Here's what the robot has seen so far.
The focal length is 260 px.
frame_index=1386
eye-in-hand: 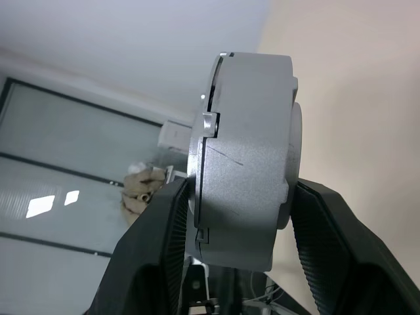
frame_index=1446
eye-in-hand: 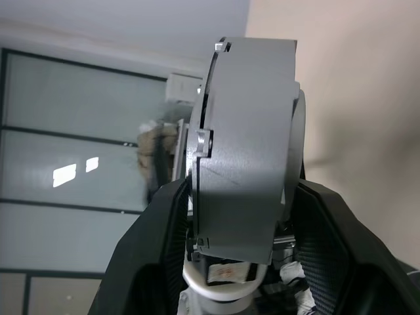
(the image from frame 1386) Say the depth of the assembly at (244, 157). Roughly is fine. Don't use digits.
eight centimetres
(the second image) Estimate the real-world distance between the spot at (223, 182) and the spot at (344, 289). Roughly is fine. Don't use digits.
four centimetres
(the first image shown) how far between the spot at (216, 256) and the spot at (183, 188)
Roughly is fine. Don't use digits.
three centimetres
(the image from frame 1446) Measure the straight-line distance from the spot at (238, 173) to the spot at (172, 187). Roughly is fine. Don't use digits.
two centimetres
